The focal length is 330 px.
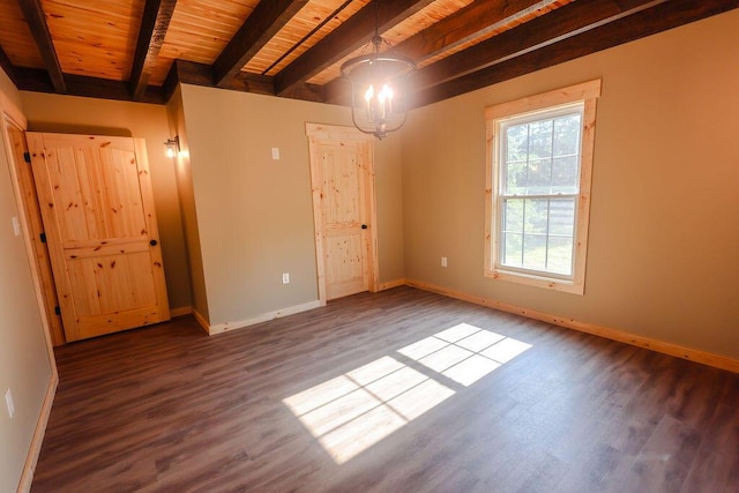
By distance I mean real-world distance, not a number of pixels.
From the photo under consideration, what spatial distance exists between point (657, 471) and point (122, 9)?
4.17 metres

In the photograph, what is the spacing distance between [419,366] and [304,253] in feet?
6.80

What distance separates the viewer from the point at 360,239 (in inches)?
187

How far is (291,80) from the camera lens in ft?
11.1

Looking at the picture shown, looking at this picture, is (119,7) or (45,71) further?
(45,71)

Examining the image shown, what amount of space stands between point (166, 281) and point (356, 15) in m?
3.59

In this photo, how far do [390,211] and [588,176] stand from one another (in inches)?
100.0

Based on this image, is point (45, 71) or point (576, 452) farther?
point (45, 71)

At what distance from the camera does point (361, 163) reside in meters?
4.60

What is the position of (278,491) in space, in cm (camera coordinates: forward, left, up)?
(161, 44, -118)

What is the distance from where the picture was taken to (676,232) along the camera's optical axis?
2.60 metres

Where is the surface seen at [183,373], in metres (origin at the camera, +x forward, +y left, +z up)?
(2.76, 1.54, -1.05)

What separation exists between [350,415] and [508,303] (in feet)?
7.95

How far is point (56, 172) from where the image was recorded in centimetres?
331

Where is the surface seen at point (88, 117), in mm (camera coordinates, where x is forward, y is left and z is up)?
(3512, 2955, 1359)

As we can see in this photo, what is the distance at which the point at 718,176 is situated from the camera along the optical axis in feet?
7.83

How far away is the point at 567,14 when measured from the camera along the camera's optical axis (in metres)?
2.52

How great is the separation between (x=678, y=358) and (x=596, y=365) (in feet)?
2.25

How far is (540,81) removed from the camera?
10.6ft

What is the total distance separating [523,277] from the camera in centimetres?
363

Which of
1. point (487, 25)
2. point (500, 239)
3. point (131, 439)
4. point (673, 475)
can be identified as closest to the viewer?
point (673, 475)

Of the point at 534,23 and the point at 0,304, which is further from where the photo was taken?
the point at 534,23

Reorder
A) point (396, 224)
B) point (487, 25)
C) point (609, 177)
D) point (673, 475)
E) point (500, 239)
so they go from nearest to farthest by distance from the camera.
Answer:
point (673, 475) → point (487, 25) → point (609, 177) → point (500, 239) → point (396, 224)
